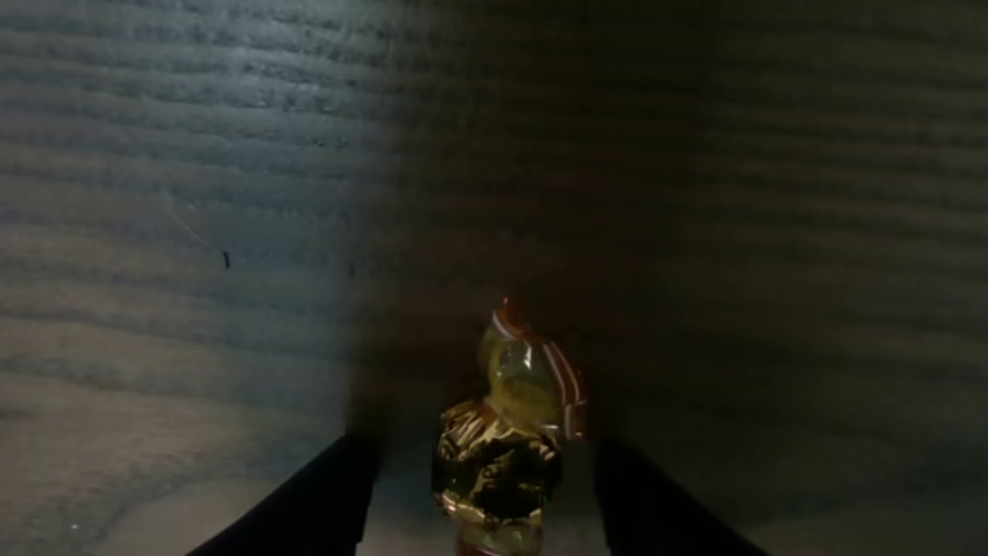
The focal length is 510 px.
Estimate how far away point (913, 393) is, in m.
0.092
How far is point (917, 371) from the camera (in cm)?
9.0
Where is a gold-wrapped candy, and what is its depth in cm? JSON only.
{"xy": [510, 430], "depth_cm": 7.6}
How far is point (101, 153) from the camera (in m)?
0.072
